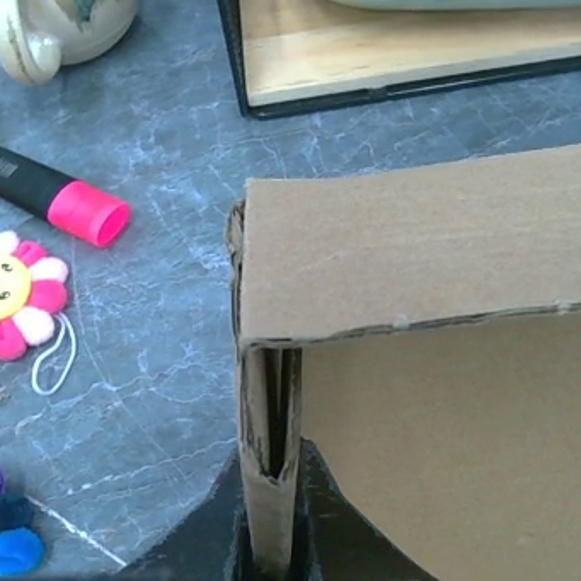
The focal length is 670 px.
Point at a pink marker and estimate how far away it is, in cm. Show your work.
Pixel: (86, 212)
Opposite edges: (31, 214), (54, 168)
Span in the image = √((54 − 31)² + (214 − 168)²) = 51 px
True span ≈ 2.6 cm
Depth = focal length × true span / span in the image = 670 × 2.6 / 51 = 34.2 cm
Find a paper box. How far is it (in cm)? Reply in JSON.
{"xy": [544, 356], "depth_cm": 16.0}
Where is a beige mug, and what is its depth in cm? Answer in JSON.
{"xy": [48, 16], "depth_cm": 33.4}
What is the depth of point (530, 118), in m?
0.332
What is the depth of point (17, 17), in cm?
30.5
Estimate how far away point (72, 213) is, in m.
0.321
